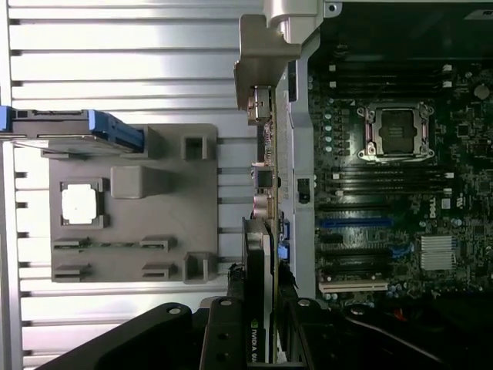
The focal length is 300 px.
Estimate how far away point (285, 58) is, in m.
0.124
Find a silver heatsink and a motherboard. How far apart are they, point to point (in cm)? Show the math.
Silver heatsink: pixel (437, 248), depth ≈ 39.3 cm
Motherboard: pixel (403, 131), depth ≈ 39.1 cm
Difference across the image ≈ 16.0 cm
Depth difference = 39.3 - 39.1 = 0.2 cm
Straight-line distance = √(difference across the image² + depth difference²) = √(16.0² + 0.2²) = 16.0 cm
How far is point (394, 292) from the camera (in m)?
0.390
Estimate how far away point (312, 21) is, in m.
0.240
